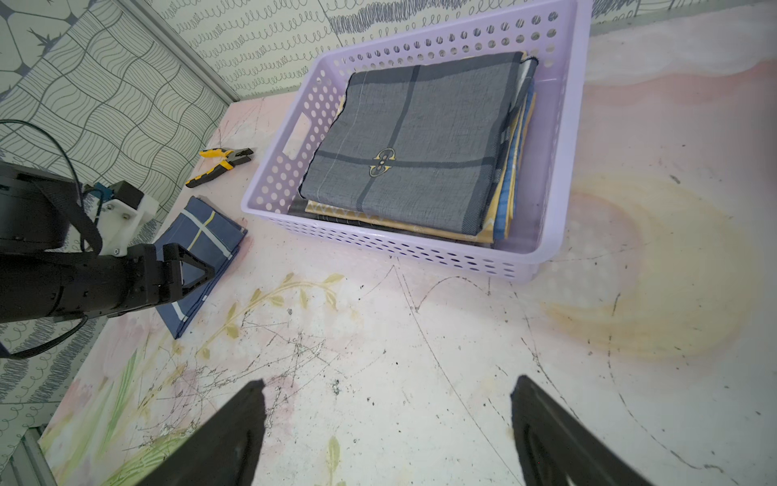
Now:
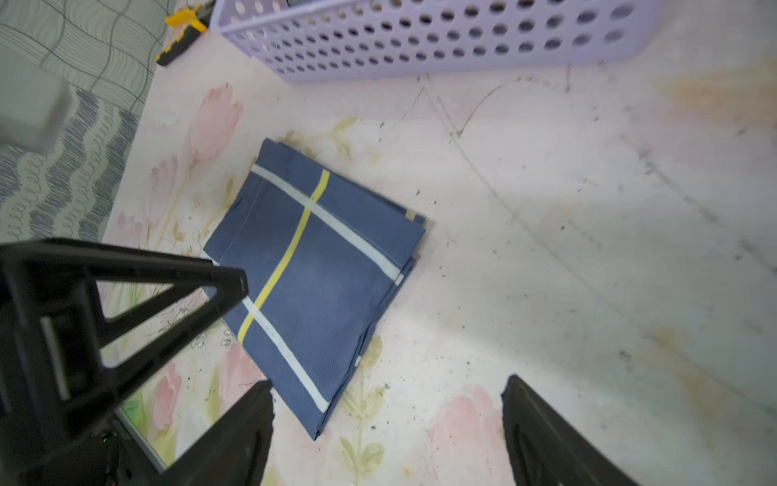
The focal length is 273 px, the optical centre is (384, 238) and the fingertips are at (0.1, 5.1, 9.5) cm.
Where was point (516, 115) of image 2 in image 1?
[456, 305]
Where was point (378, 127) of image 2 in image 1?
[359, 288]
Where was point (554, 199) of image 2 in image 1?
[479, 379]
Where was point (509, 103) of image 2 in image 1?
[451, 294]
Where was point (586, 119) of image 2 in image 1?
[500, 319]
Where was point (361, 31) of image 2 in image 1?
[350, 234]
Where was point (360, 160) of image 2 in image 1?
[343, 313]
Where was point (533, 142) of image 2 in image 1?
[466, 329]
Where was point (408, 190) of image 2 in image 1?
[377, 348]
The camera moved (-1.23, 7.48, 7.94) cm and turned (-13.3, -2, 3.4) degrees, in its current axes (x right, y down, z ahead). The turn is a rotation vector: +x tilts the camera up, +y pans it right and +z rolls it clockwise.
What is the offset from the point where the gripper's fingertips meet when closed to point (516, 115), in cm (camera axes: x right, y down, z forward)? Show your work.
Match in image 1: (456, 305)
Lens distortion: small, but non-square pixels can throw off triangulation
Depth by eye ≈ 19.4 cm
Right of the camera ≈ 9.4 cm
Down from the camera ≈ -8.2 cm
Offset = (right, down, depth) - fingertips = (9.4, -8.2, 19.4) - (0.1, 5.1, 9.5) = (9.3, -13.3, 9.9) cm
Between the fingers? no
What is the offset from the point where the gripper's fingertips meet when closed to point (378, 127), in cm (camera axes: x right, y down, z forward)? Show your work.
Match in image 1: (359, 288)
Lens distortion: small, but non-square pixels can throw off triangulation
Depth by eye ≈ 24.9 cm
Right of the camera ≈ -0.5 cm
Down from the camera ≈ -9.5 cm
Offset = (right, down, depth) - fingertips = (-0.5, -9.5, 24.9) - (0.1, 5.1, 9.5) = (-0.6, -14.6, 15.4) cm
Between the fingers? no
